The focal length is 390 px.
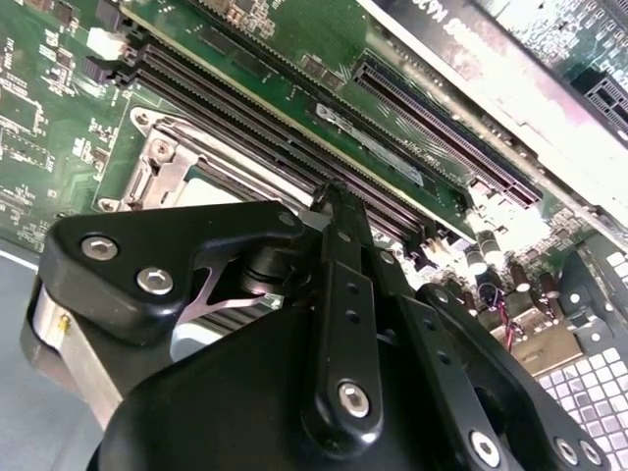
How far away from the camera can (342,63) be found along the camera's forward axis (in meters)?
0.14

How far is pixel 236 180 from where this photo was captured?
168mm

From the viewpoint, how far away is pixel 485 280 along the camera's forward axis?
0.19 m

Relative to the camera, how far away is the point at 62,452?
175 mm

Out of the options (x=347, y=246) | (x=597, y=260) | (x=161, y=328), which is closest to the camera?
(x=161, y=328)

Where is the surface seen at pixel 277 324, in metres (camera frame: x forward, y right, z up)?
(0.082, -0.008, -0.019)

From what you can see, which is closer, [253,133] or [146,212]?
[146,212]

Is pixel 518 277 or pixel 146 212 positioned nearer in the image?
pixel 146 212

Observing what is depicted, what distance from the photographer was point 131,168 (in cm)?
17.4

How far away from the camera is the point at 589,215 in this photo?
8.2 centimetres

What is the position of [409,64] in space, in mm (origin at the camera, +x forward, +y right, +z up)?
(68, 17, 30)

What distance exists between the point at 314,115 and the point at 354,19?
3.5 cm

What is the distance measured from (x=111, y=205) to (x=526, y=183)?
7.37 inches

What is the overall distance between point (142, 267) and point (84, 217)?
0.02 metres

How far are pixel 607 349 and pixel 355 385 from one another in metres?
0.16

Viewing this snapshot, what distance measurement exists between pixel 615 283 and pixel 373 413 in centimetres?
14.9

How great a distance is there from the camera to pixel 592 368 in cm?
16.8

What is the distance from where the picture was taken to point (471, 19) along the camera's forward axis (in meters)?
0.06

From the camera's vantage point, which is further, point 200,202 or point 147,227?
point 200,202

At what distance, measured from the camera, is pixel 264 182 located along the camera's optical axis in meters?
0.17

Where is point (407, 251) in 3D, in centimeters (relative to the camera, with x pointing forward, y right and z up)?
(17.7, 4.3, -0.9)

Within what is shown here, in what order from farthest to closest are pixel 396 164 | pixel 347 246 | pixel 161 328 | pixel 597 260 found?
pixel 597 260 > pixel 396 164 > pixel 347 246 > pixel 161 328

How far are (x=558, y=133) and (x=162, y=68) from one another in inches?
5.06
